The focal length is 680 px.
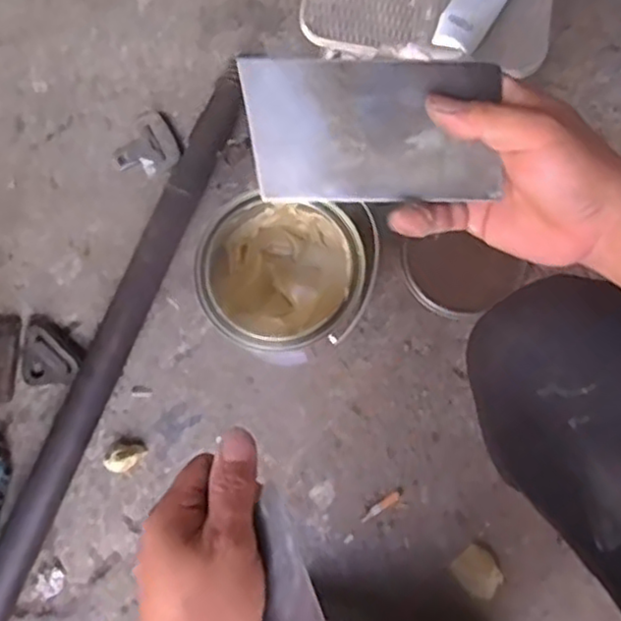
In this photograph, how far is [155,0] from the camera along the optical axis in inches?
33.79

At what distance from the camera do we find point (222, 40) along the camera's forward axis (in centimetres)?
86.0

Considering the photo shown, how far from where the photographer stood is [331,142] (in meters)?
0.350

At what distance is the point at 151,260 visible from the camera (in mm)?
766

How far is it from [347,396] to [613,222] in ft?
1.521

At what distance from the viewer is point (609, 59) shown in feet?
2.707

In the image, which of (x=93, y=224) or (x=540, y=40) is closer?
(x=540, y=40)

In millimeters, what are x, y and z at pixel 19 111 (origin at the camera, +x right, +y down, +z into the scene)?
(-352, -244, 844)

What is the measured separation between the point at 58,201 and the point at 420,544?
56.5cm

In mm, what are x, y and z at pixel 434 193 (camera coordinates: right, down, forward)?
(65, -62, 350)

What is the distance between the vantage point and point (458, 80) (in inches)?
13.35

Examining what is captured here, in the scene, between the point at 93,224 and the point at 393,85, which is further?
the point at 93,224

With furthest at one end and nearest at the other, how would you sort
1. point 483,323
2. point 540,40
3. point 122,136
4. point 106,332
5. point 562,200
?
point 122,136 → point 106,332 → point 540,40 → point 483,323 → point 562,200

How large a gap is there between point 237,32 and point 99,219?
295 mm

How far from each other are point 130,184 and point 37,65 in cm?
19.9

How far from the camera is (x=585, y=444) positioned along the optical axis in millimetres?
445

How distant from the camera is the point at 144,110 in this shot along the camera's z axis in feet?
2.735

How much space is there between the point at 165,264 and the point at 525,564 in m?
0.509

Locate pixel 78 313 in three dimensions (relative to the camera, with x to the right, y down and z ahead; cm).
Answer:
(-26.2, 0.1, 80.7)

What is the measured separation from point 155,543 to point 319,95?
23.3 cm

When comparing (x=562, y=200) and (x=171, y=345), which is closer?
(x=562, y=200)

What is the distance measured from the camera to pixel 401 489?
0.754 metres

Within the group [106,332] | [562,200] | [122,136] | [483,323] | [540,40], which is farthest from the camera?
[122,136]
